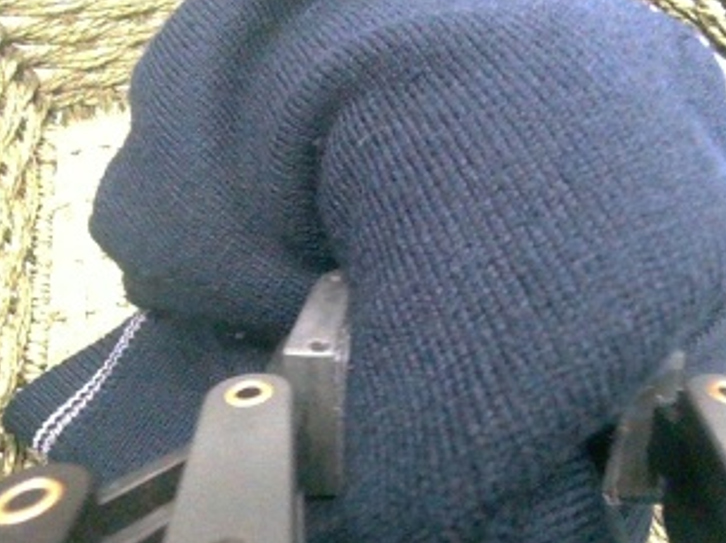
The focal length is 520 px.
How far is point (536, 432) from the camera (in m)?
0.066
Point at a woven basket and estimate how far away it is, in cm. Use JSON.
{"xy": [20, 58], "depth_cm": 21.5}
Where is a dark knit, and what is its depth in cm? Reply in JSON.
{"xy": [467, 146], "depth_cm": 7.3}
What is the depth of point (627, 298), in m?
0.065
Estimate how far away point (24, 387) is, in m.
0.159
